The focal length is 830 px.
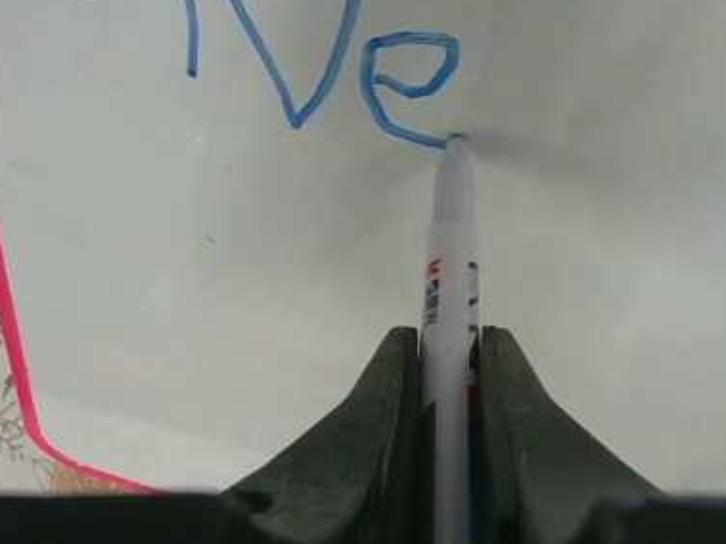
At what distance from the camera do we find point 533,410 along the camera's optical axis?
9.6 centimetres

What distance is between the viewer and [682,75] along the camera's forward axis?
0.493 feet

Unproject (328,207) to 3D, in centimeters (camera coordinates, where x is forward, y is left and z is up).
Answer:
(20.4, 0.8, 1.6)

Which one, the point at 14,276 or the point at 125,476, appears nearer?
the point at 14,276

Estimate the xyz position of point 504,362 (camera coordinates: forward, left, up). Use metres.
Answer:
(0.115, -0.020, -0.013)

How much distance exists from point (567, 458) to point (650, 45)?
95 millimetres

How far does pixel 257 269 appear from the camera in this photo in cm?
23.0

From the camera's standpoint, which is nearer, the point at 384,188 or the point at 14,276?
the point at 384,188

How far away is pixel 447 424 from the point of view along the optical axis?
0.334 feet

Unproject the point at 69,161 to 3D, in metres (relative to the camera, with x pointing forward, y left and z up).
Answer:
(0.217, 0.073, 0.028)

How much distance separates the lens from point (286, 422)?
28.6 centimetres

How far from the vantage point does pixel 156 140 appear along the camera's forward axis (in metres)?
0.20

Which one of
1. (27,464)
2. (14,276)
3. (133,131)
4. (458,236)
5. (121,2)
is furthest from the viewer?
(27,464)

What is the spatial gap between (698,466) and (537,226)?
0.352 feet

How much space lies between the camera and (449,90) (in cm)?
16.7

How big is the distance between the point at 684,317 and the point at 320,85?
10.3 cm

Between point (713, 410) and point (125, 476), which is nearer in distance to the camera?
point (713, 410)

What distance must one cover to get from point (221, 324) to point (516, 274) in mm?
97

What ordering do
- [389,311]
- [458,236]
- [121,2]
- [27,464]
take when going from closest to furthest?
1. [458,236]
2. [121,2]
3. [389,311]
4. [27,464]

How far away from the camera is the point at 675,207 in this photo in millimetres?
173

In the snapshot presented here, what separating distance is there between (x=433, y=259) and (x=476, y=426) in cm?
5.2

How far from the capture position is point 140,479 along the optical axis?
0.35m

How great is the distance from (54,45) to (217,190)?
1.93 inches
